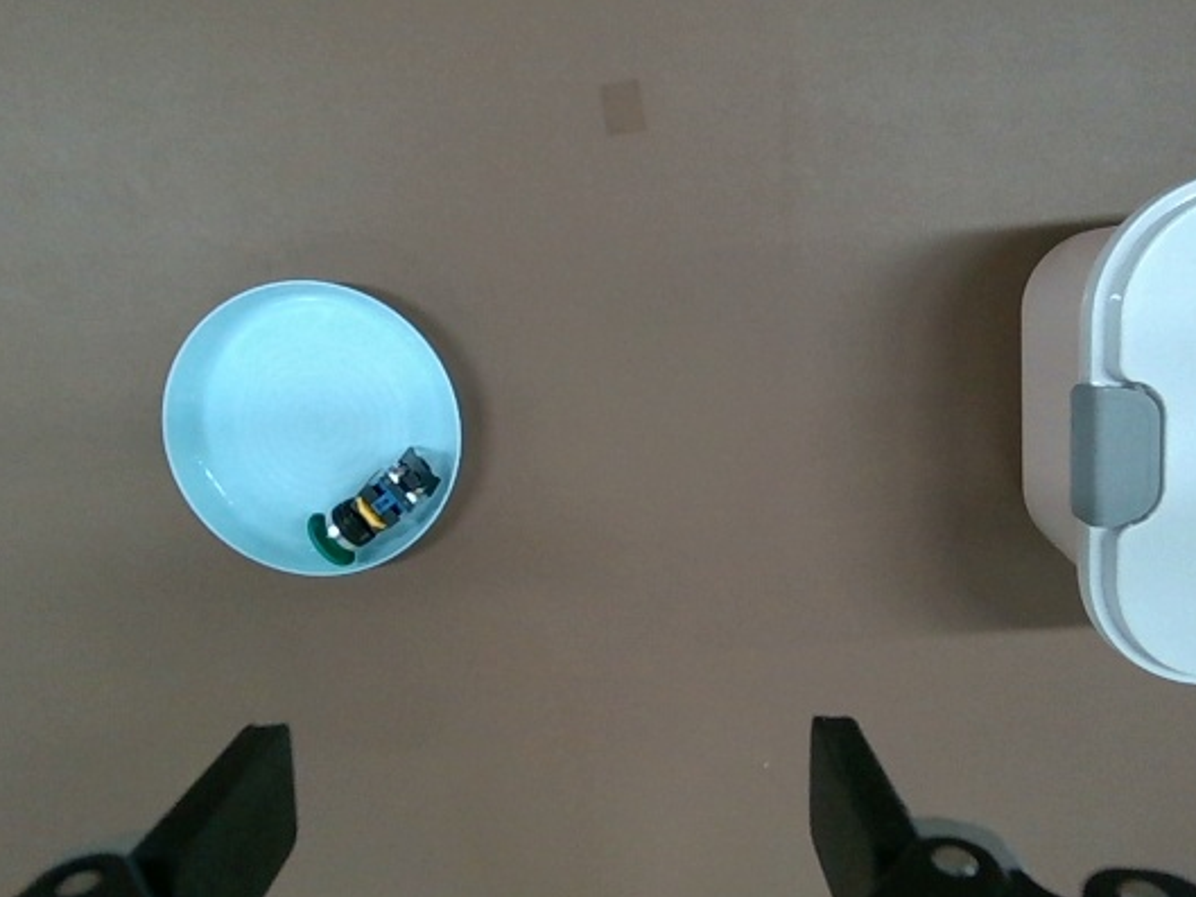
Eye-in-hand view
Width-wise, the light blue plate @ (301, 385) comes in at 183 millimeters.
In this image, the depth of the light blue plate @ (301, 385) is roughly 546 millimeters.
